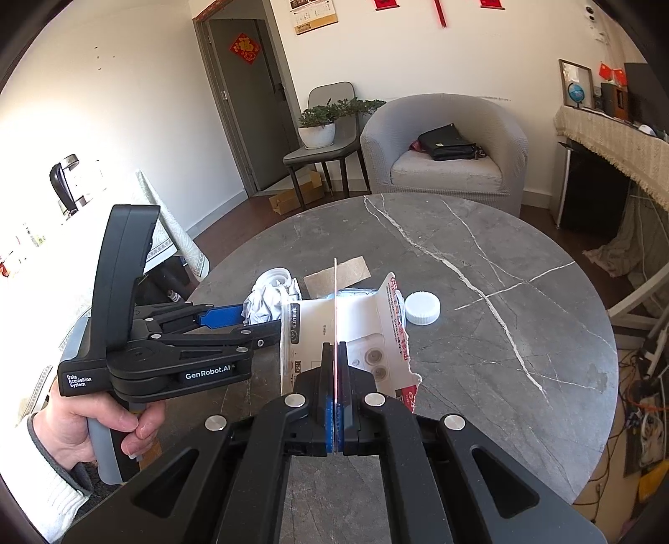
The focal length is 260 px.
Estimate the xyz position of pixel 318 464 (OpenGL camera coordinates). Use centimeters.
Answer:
(-1.0, -11.5, -13.2)

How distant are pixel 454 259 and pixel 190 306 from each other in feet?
0.883

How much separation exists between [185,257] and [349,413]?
2.583 ft

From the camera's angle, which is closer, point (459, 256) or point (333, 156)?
point (459, 256)

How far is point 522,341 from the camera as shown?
15.8 cm

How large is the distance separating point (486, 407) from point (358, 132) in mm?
1579

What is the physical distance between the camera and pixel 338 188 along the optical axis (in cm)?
184.2

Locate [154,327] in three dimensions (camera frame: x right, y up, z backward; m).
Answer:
(-0.125, -0.031, -0.145)

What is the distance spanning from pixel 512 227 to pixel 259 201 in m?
2.220

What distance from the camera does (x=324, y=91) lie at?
1.331 m

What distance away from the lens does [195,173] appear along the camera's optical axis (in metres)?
1.827

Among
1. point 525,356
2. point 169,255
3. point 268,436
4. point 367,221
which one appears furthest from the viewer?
point 169,255

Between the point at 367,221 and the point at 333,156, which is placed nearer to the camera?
the point at 367,221

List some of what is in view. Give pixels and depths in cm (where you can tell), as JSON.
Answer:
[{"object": "small white cap", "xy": [422, 308], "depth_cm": 20.0}, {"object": "torn carton", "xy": [330, 335]}]

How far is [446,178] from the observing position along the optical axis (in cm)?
89.0

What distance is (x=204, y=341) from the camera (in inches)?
5.29

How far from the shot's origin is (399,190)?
1.017m

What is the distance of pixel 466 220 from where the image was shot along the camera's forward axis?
303 millimetres
